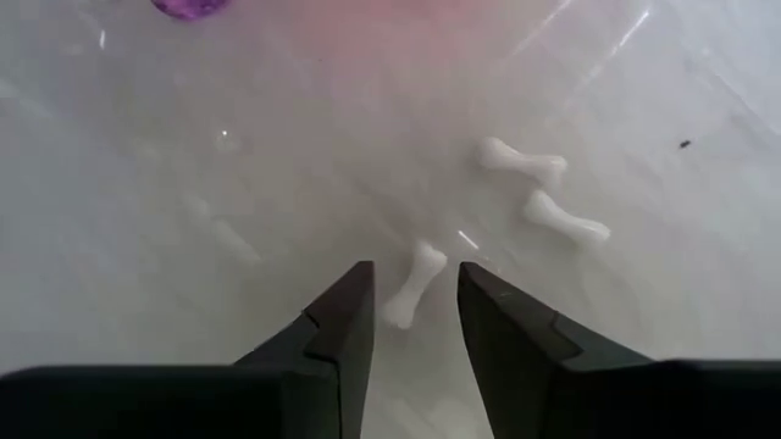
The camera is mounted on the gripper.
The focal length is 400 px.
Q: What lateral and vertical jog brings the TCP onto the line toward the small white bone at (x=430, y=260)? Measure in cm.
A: Move the gripper 0.2 centimetres to the right and 0.2 centimetres up.
